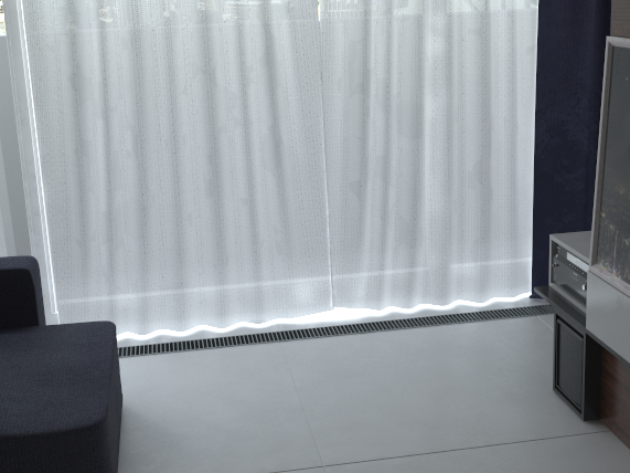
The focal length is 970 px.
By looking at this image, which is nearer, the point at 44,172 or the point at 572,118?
the point at 44,172

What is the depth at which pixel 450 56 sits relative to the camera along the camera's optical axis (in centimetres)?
393

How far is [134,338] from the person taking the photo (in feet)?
13.1

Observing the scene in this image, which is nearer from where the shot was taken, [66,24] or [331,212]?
[66,24]

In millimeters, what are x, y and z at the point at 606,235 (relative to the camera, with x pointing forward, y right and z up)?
(2849, 858, 2)

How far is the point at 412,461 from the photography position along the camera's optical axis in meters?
2.90

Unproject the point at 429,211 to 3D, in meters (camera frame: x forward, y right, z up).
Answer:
(4.11, 0.49, 0.11)

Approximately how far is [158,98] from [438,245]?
1.31 m

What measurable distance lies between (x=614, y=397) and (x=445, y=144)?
4.63 ft

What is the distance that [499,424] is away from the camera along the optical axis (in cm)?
310

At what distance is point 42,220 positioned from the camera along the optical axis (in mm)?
3974

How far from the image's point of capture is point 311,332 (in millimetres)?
4012

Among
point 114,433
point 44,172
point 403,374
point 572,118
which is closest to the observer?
point 114,433

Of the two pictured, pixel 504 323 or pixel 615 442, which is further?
pixel 504 323

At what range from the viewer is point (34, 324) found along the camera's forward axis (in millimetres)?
3328

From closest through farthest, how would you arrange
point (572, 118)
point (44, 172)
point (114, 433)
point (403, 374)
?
point (114, 433) → point (403, 374) → point (44, 172) → point (572, 118)

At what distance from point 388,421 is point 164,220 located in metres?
1.32

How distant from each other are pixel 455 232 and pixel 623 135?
1478 millimetres

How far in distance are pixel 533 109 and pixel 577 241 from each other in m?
0.95

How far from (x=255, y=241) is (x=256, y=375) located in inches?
24.8

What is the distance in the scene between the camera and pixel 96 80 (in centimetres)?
377

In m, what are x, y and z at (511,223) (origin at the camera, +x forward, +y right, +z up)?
(4.16, 0.84, 0.05)

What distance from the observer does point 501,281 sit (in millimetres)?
4238
